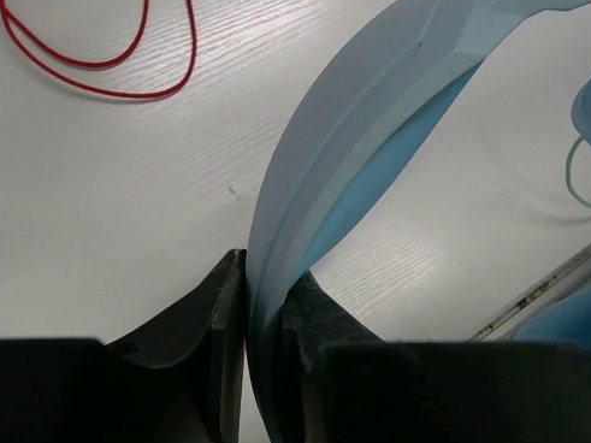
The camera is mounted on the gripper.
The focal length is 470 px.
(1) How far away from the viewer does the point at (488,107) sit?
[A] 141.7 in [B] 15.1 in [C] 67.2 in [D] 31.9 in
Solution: [B]
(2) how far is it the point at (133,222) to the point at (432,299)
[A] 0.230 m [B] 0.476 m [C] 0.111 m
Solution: [A]
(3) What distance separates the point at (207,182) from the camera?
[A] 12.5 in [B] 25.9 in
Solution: [A]
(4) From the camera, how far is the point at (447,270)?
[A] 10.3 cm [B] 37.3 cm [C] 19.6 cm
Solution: [B]
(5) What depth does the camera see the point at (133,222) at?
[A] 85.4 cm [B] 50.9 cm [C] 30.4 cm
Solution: [C]
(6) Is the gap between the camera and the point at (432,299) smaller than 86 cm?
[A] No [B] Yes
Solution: [B]
